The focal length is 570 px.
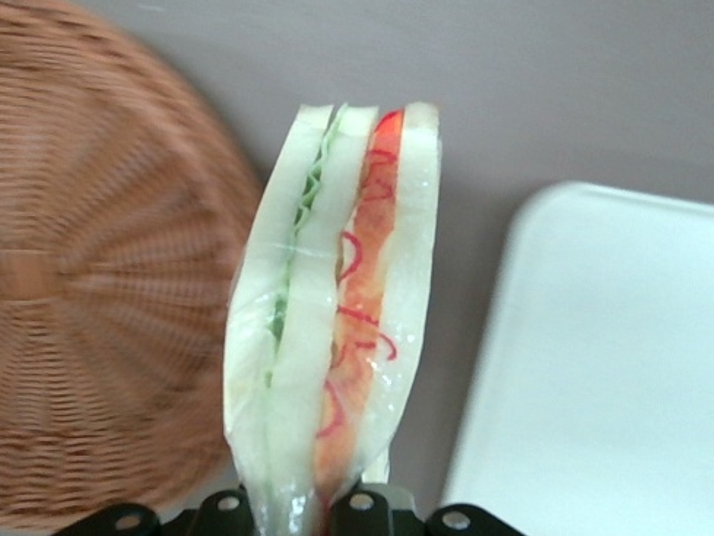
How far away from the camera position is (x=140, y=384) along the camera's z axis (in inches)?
13.40

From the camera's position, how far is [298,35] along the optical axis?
0.29 meters

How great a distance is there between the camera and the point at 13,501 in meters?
0.33

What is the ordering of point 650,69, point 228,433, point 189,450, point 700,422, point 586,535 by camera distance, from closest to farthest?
point 228,433
point 650,69
point 189,450
point 700,422
point 586,535

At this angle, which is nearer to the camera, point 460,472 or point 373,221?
point 373,221

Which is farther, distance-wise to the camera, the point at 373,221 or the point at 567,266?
the point at 567,266

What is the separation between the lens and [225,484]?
37.1 cm

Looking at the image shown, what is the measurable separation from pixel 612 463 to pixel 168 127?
32.6cm

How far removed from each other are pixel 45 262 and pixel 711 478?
42.6 centimetres

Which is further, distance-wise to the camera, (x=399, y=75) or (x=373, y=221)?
(x=399, y=75)

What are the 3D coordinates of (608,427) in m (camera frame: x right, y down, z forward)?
(0.155, 0.099, 0.348)

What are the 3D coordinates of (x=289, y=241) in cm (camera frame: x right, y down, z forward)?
(-1.7, -0.7, 14.5)

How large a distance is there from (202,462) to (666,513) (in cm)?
29.6

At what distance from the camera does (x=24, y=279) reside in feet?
1.06

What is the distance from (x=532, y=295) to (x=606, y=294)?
0.04m

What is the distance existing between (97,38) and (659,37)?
10.61 inches

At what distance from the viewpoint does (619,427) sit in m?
0.35

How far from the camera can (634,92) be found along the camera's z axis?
0.972 feet

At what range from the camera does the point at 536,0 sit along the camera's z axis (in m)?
0.29

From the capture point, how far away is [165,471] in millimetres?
320

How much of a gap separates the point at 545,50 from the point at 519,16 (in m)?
0.02

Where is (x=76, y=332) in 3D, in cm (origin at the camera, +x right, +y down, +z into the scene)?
(-16.6, 3.8, 33.2)

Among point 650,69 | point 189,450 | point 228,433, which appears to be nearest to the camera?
point 228,433
